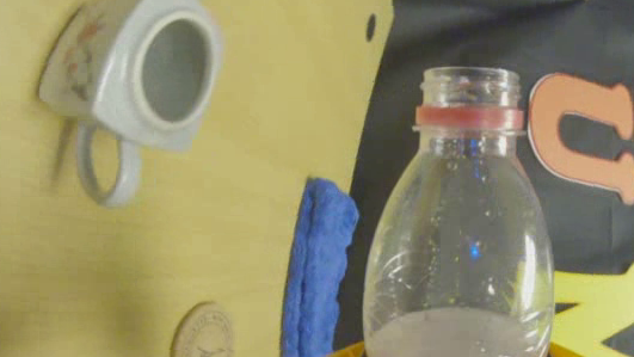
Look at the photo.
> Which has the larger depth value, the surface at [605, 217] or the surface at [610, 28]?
surface at [610, 28]
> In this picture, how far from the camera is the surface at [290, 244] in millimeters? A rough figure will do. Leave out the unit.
528
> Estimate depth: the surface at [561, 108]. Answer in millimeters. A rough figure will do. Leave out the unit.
778
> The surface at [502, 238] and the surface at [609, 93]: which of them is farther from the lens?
surface at [609, 93]
